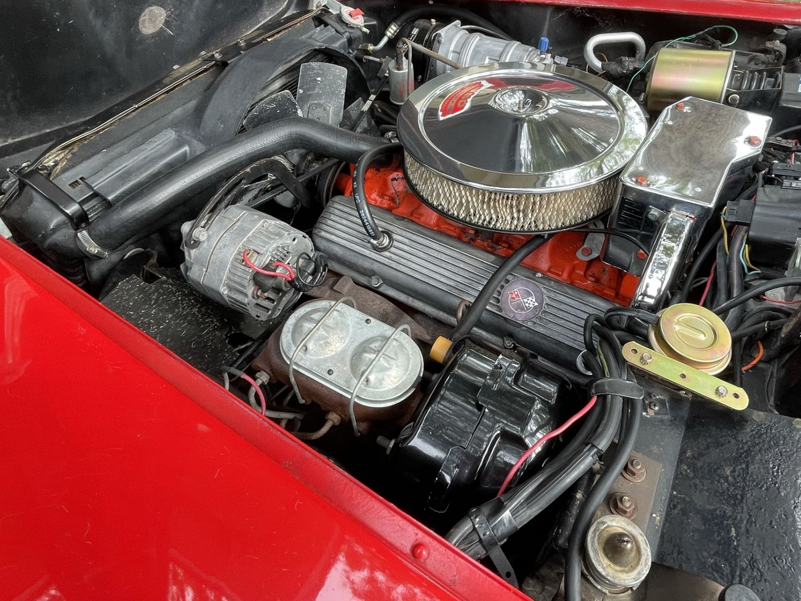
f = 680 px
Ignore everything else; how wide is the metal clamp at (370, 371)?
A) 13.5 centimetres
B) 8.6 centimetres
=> B
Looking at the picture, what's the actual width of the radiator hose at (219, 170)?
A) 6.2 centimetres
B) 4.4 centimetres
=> B
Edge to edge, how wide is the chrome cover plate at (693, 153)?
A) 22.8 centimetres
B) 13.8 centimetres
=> B
